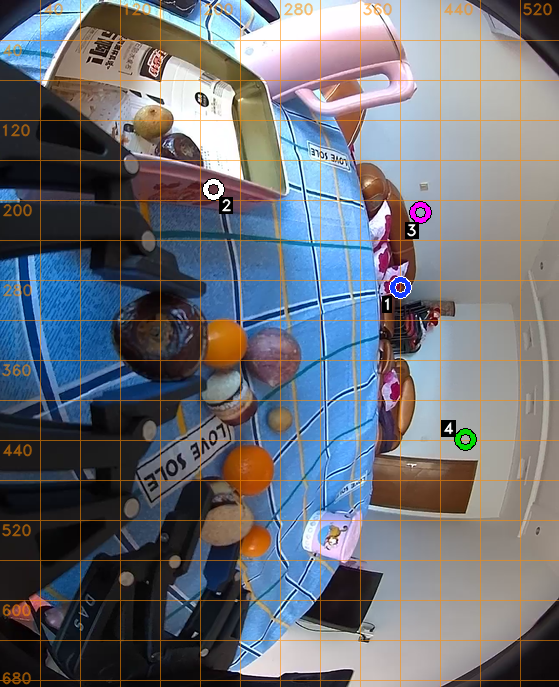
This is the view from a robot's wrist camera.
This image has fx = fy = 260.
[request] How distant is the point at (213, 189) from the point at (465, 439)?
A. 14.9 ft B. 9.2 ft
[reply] A
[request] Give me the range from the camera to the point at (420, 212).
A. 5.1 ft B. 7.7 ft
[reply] B
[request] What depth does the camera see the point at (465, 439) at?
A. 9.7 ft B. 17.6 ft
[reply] A
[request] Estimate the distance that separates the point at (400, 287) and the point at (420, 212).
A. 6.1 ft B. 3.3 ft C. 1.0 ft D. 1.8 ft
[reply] B
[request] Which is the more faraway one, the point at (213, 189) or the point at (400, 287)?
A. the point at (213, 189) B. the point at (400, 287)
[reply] B
